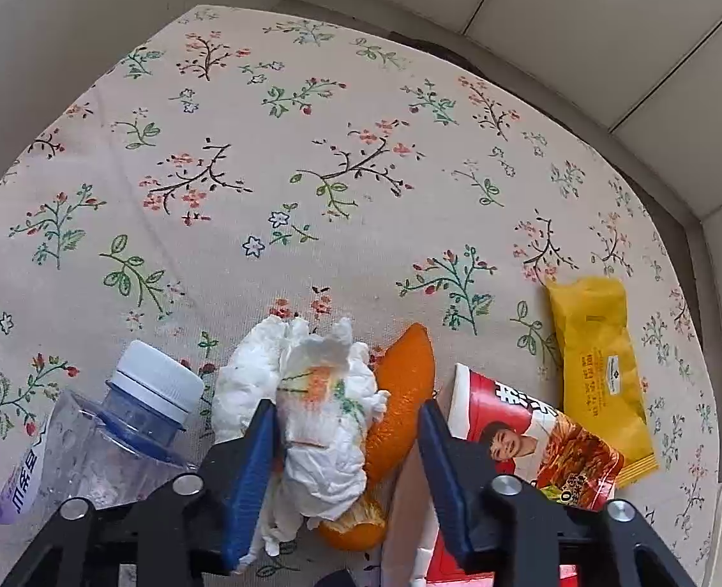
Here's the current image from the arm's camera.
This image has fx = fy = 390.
the depth at pixel (168, 177), in millimeters?
=> 175
Straight-line distance, pixel (376, 42) to pixel (445, 36), in millimeters?
=> 617
If you measured straight from pixel (308, 494) to pixel (168, 177) with a ruler, what would you get, in millimeters?
=> 159
I want to know how far pixel (308, 494) is from the camera. (Unit: millimeters)
=> 103
i need the depth for pixel (445, 36)
(Unit: millimeters)
=> 712
What's the camera's distance to pixel (566, 333), in millimeters?
=> 191
